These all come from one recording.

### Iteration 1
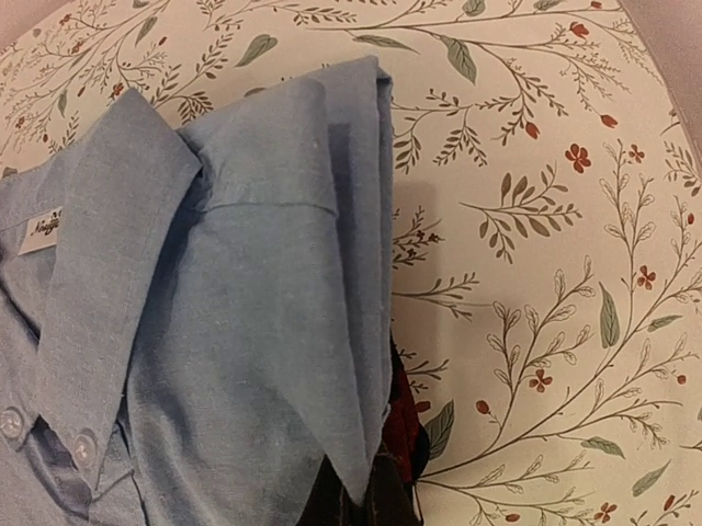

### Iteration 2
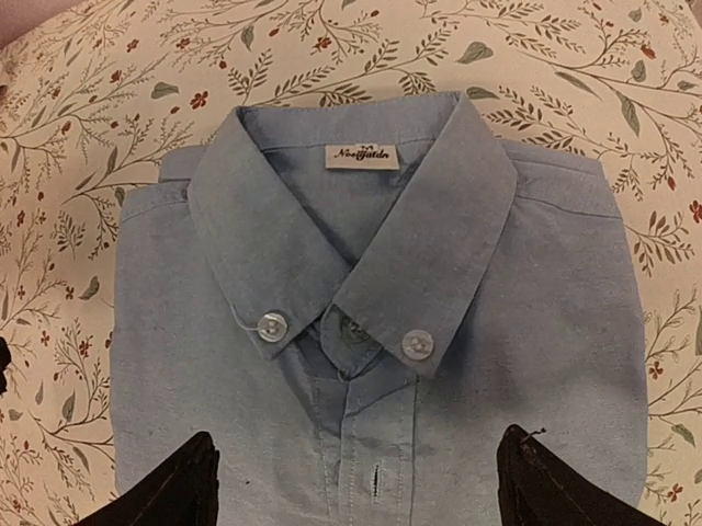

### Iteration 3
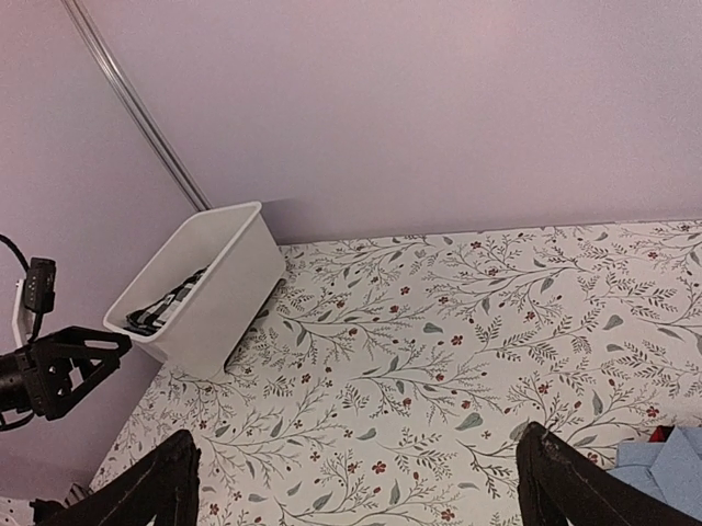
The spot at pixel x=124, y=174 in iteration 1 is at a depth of 99 millimetres.
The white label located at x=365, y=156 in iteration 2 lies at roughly 165 millimetres from the camera.
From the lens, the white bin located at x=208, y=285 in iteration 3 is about 582 millimetres away.
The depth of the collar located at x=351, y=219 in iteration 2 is 156 millimetres.
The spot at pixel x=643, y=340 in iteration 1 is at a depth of 162 millimetres.
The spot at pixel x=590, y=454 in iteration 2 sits 139 millimetres from the camera.
